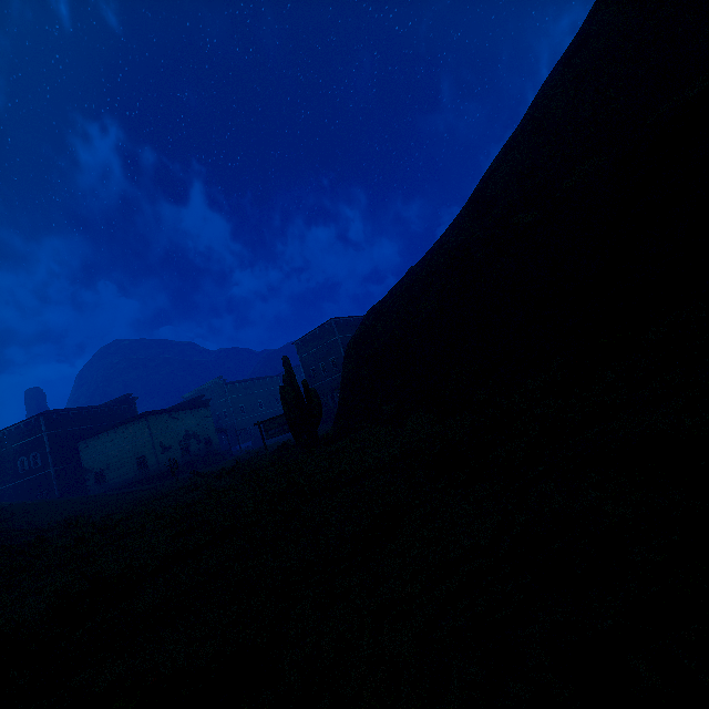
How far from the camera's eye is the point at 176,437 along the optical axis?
40.3 metres

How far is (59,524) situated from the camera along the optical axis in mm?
19172

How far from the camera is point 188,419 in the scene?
4294cm

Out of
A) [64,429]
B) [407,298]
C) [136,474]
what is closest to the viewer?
[407,298]

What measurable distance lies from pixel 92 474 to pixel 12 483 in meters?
9.21

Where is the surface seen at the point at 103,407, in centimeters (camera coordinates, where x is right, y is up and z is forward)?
(-3216, -674, 4544)

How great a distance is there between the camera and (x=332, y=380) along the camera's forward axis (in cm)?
4138

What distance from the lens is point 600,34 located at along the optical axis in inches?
424

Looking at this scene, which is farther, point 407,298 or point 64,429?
point 64,429

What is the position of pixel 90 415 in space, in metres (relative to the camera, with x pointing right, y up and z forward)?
(-32.61, -7.59, 43.75)

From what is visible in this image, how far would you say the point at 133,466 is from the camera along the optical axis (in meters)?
37.7

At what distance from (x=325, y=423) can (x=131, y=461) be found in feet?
68.8

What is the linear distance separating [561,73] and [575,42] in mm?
999

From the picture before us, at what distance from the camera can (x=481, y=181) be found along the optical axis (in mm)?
14523

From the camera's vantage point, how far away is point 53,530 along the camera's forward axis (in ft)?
61.7

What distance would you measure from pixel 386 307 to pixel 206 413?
37502 millimetres

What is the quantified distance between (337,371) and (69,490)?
1260 inches

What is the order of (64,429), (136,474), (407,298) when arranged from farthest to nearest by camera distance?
(64,429) > (136,474) > (407,298)

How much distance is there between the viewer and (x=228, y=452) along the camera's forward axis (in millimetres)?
47500

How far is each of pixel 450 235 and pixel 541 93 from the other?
5.70 meters

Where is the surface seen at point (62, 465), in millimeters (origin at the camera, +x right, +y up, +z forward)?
(-32114, -12248, 39000)

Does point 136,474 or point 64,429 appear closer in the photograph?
point 136,474
